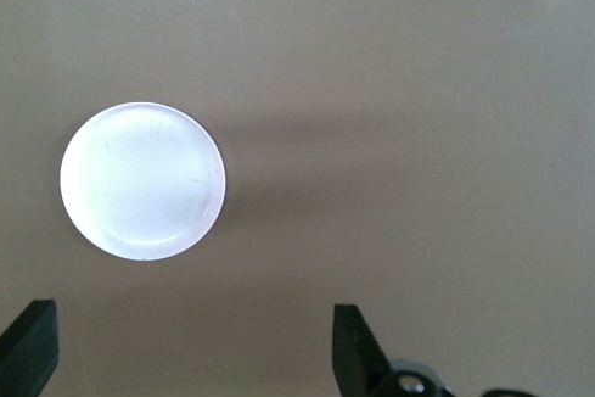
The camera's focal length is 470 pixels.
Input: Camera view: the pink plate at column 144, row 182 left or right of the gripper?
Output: left
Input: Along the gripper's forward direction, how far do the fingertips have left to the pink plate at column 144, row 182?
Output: around 38.3 cm
